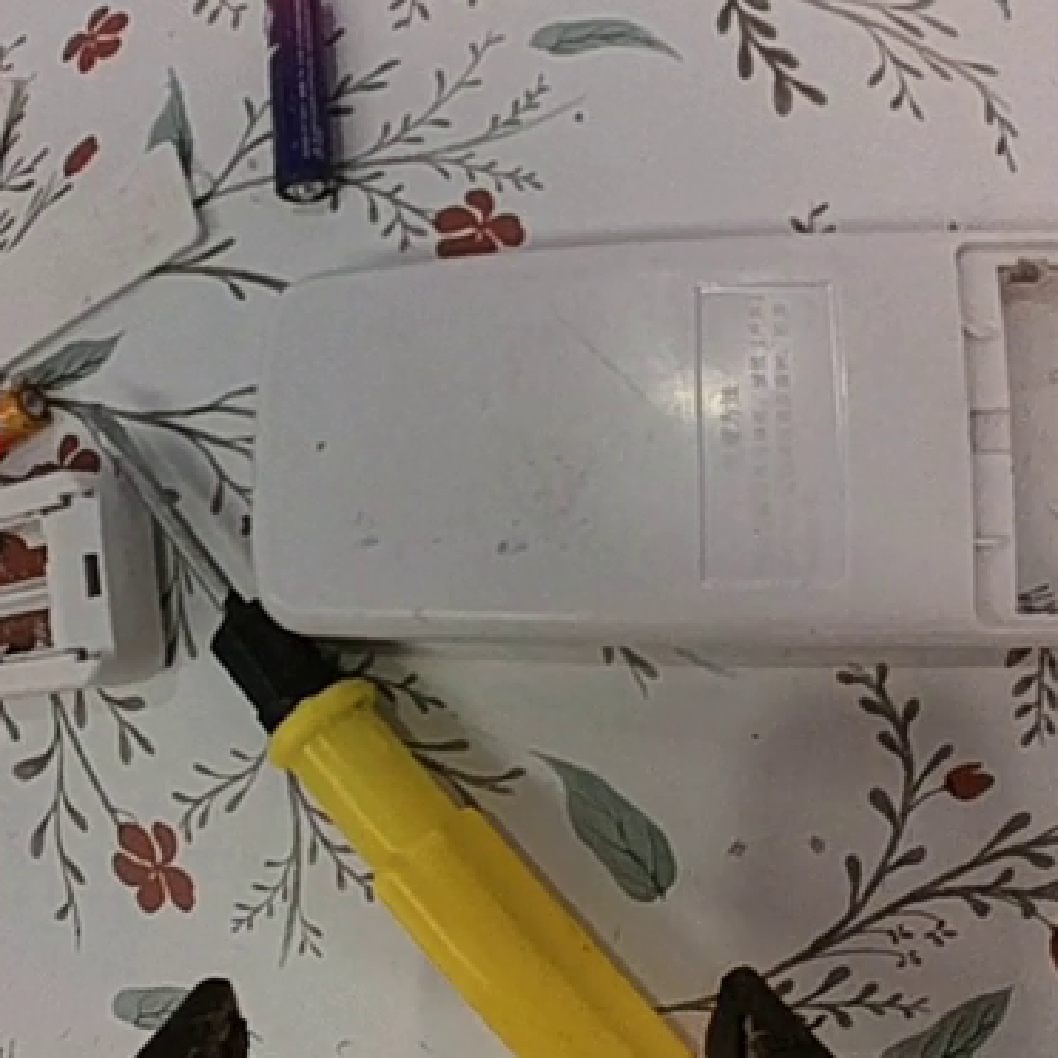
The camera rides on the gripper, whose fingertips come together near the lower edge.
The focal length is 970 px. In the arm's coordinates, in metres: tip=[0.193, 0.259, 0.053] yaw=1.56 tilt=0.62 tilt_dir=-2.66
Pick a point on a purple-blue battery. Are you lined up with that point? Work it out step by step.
Purple-blue battery: pixel (297, 4)
Where the gripper would land if it went straight down: (551, 932)
Error right in the image ≈ -0.041 m
Error up in the image ≈ 0.151 m
Image right, in the arm's axes = (cos(yaw), sin(yaw)) = (cos(1.56), sin(1.56)) = (0.011, 1.000)
Image up, in the arm's axes = (-sin(yaw), cos(yaw)) = (-1.000, 0.011)
Move = error right * image right + error up * image up = -0.041 * (0.011, 1.000) + 0.151 * (-1.000, 0.011) = (-0.151, -0.039) m
Target = tip + move = (0.193, 0.259) + (-0.151, -0.039) = (0.042, 0.220) m
Length of the move = sqrt((-0.151)^2 + (-0.039)^2) = 0.156 m
Lined up (within 0.02 m)? 0.156 >= 0.02, so no
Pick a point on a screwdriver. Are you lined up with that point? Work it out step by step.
Screwdriver: pixel (453, 883)
Where the gripper would land if it went straight down: (551, 932)
Error right in the image ≈ -0.013 m
Error up in the image ≈ 0.007 m
Image right, in the arm's axes = (cos(yaw), sin(yaw)) = (cos(1.56), sin(1.56)) = (0.011, 1.000)
Image up, in the arm's axes = (-sin(yaw), cos(yaw)) = (-1.000, 0.011)
Move = error right * image right + error up * image up = -0.013 * (0.011, 1.000) + 0.007 * (-1.000, 0.011) = (-0.007, -0.013) m
Target = tip + move = (0.193, 0.259) + (-0.007, -0.013) = (0.186, 0.246) m
Length of the move = sqrt((-0.007)^2 + (-0.013)^2) = 0.015 m
Lined up (within 0.02 m)? 0.015 < 0.02, so yes
